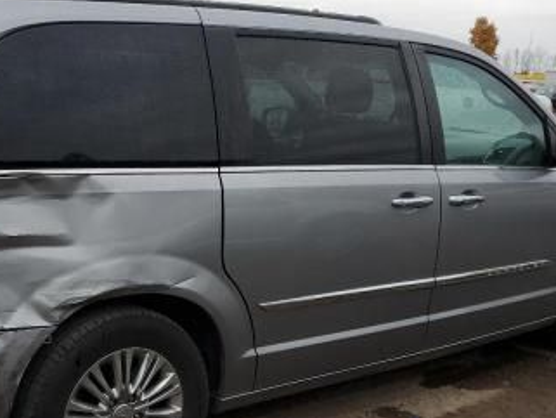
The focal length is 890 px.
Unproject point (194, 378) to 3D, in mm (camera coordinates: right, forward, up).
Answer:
(-303, 3205, -621)

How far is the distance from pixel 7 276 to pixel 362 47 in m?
1.95

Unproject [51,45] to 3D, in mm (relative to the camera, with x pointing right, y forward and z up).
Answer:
(-742, 2872, 533)

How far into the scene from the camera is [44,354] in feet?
9.12

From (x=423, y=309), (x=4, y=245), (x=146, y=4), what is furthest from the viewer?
(x=423, y=309)

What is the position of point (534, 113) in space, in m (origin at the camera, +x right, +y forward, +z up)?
(1.30, 4.68, 0.48)

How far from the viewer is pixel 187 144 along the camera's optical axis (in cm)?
317

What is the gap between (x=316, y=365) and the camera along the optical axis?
3.69m

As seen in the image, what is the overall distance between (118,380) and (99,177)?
2.30 feet

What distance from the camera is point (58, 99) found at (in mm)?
2845

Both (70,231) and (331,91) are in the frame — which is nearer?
(70,231)

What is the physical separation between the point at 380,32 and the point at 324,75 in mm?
484

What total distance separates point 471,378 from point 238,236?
6.84 feet

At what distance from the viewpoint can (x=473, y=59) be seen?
4455 mm

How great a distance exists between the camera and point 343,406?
4265 mm

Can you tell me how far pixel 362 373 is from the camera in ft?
13.0

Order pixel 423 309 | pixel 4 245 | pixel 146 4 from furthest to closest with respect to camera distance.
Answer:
pixel 423 309
pixel 146 4
pixel 4 245

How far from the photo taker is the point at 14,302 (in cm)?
267

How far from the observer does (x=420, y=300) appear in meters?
4.03

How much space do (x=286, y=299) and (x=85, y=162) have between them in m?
1.02

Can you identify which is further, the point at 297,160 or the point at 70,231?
the point at 297,160

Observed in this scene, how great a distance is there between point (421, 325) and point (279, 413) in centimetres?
77

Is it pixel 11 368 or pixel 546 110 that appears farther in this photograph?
pixel 546 110
